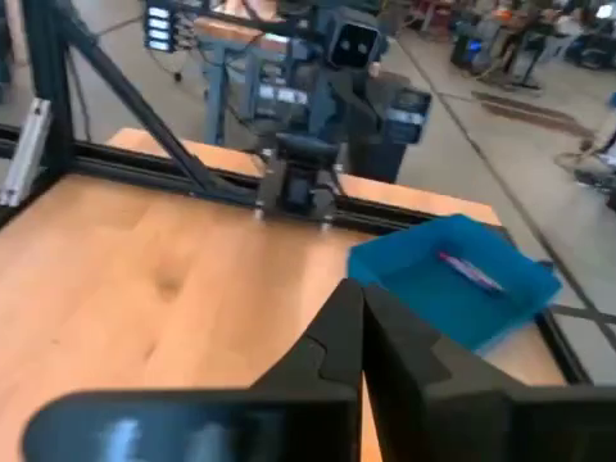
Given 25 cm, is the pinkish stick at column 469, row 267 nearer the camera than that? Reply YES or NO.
NO.

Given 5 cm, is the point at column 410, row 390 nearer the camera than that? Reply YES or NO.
NO.

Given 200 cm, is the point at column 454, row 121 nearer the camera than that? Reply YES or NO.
NO.

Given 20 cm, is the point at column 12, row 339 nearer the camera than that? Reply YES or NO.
NO.

